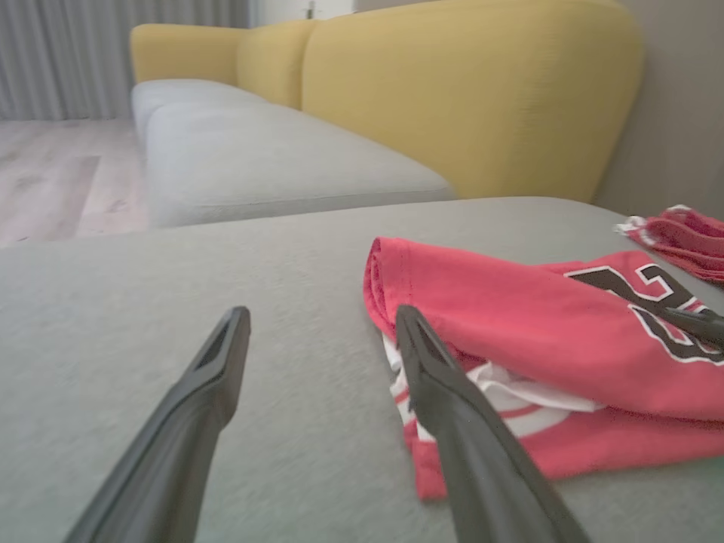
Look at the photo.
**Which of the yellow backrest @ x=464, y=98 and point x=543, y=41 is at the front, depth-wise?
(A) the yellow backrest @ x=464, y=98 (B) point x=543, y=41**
(B)

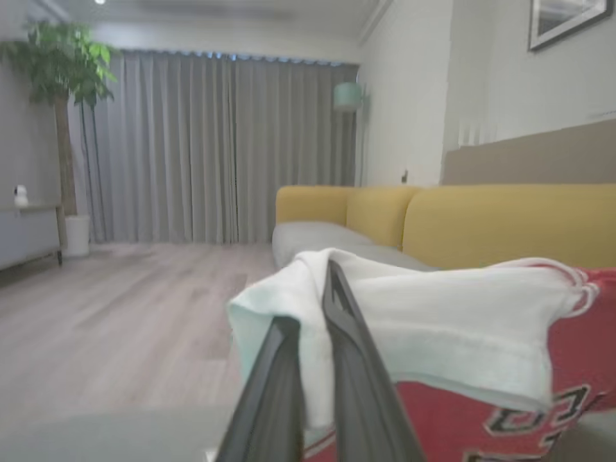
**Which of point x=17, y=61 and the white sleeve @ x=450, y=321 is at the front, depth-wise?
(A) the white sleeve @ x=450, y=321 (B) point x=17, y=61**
(A)

